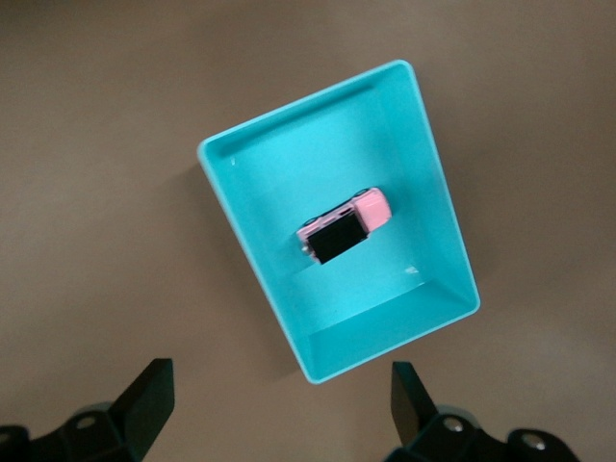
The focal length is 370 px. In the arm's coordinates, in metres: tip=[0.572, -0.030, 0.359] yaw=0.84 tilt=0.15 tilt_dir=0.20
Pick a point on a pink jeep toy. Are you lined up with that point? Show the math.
Pink jeep toy: at (344, 227)
Going straight down, the gripper lands at: (267, 224)
Error right in the image ≈ 0.098 m
Error up in the image ≈ -0.001 m
Image right, in the arm's axes = (cos(yaw), sin(yaw)) = (cos(0.84), sin(0.84)) = (0.667, 0.745)
Image up, in the arm's axes = (-sin(yaw), cos(yaw)) = (-0.745, 0.667)
Move = error right × image right + error up × image up = 0.098 × (0.667, 0.745) + (-0.001) × (-0.745, 0.667) = (0.066, 0.072) m
Target = tip + move = (0.572, -0.030) + (0.066, 0.072) = (0.638, 0.042) m
Length of the move = √(0.066² + 0.072²) = 0.098 m
Lined up (within 0.02 m)? 0.098 ≥ 0.02, so no
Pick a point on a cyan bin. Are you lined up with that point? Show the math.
Cyan bin: at (231, 202)
Going straight down, the gripper lands at: (267, 224)
Error right in the image ≈ -0.040 m
Error up in the image ≈ 0.040 m
Image right, in the arm's axes = (cos(yaw), sin(yaw)) = (cos(0.84), sin(0.84)) = (0.667, 0.745)
Image up, in the arm's axes = (-sin(yaw), cos(yaw)) = (-0.745, 0.667)
Move = error right × image right + error up × image up = -0.040 × (0.667, 0.745) + 0.040 × (-0.745, 0.667) = (-0.056, -0.003) m
Target = tip + move = (0.572, -0.030) + (-0.056, -0.003) = (0.516, -0.033) m
Length of the move = √((-0.056)² + (-0.003)²) = 0.056 m
Lined up (within 0.02 m)? 0.056 ≥ 0.02, so no
